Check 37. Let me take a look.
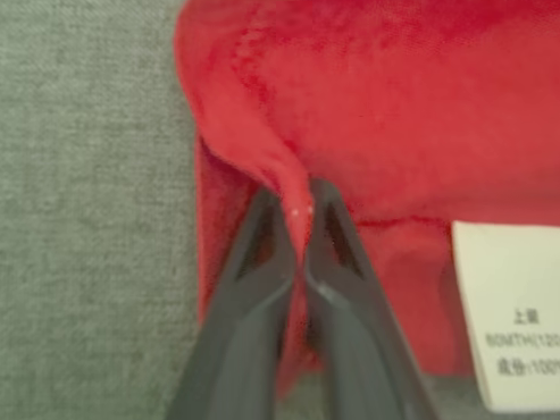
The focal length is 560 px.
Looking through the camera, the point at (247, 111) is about 103 mm away.
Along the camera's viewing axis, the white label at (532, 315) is 100 mm out.
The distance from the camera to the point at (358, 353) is 71 mm.
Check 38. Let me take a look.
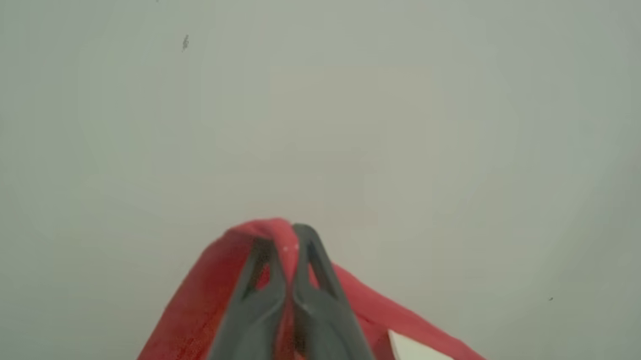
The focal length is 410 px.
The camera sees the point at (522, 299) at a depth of 528 mm.
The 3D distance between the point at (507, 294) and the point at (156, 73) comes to 466 mm.
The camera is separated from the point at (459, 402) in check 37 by 103 mm.
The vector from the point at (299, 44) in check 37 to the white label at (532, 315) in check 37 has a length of 67 mm.
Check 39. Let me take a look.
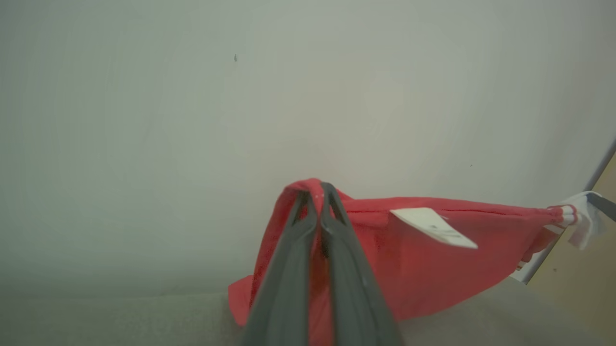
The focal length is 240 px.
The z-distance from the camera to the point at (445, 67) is 411 mm.
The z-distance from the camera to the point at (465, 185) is 560 mm.
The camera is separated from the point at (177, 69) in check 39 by 265 mm.
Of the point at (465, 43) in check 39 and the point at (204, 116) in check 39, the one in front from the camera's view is the point at (204, 116) in check 39.
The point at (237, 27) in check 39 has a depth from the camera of 274 mm.
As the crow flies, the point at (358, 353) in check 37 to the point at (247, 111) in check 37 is 52 mm.
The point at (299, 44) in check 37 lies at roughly 108 mm from the camera.
